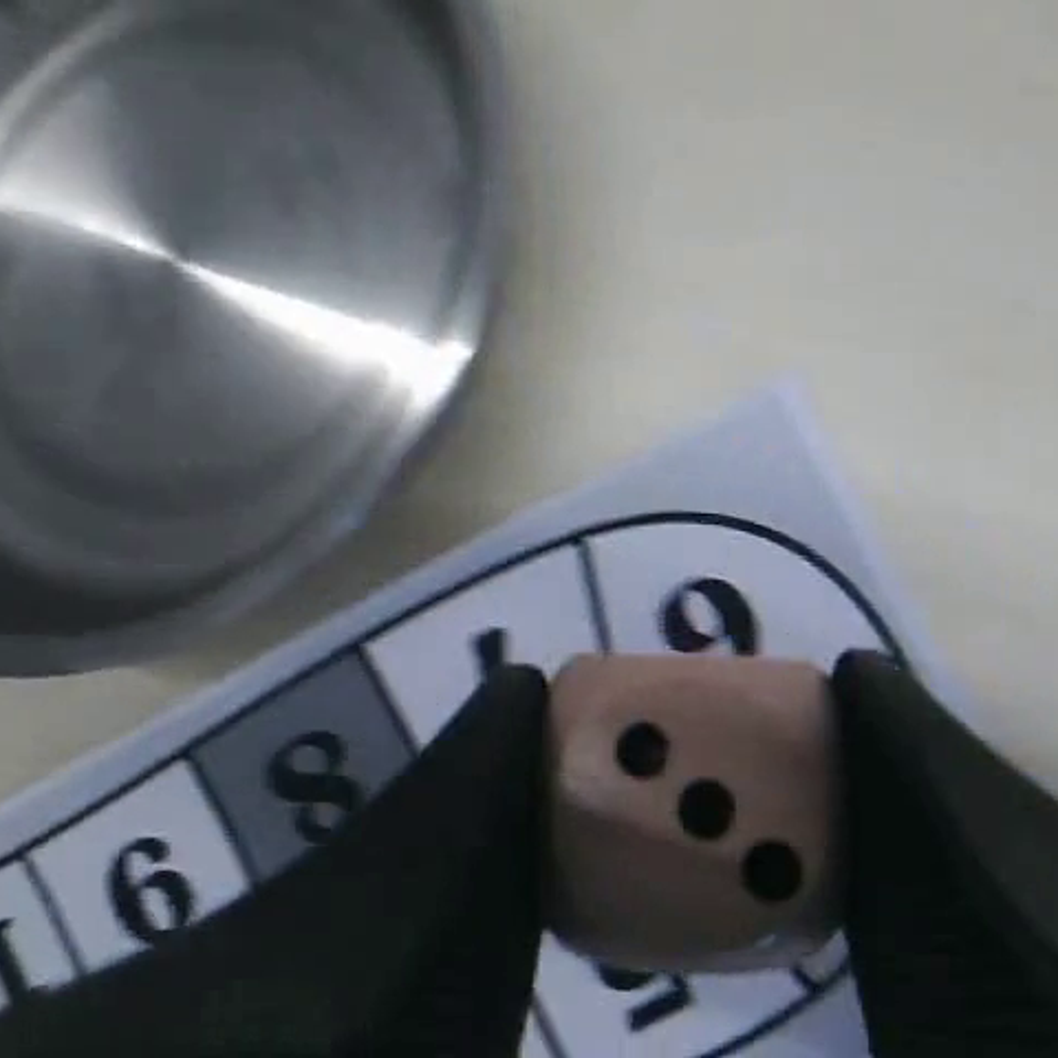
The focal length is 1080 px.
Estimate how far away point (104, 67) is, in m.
0.259
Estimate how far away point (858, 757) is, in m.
0.105
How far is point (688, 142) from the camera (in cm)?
24.0
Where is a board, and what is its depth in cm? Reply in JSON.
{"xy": [724, 541], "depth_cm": 23.5}
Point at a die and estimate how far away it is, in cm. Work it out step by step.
Location: (695, 761)
Endpoints: (694, 655), (694, 970)
Span in the image = 970 - 655 = 315 px
Real span ≈ 3.1 cm
Distance from the camera = focal length × real span / span in the image = 1080 × 3.1 / 315 = 10.6 cm
